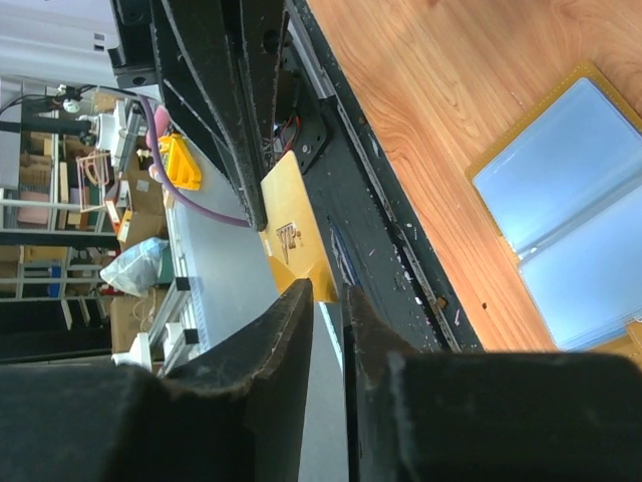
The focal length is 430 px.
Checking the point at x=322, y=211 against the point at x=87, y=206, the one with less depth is the point at x=322, y=211.
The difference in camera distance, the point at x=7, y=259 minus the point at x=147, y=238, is 4.3 feet.
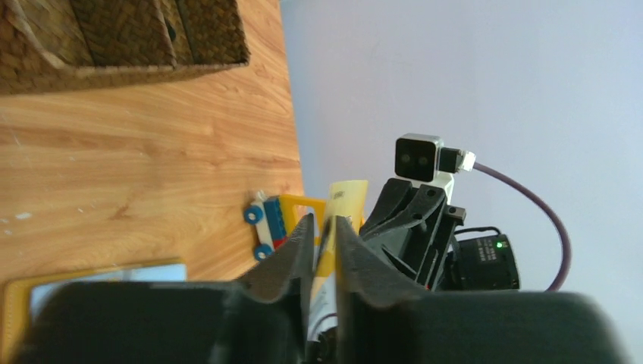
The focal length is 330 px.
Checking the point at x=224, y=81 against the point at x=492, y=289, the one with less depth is the point at x=492, y=289.
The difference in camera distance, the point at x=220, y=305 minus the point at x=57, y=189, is -0.7 feet.
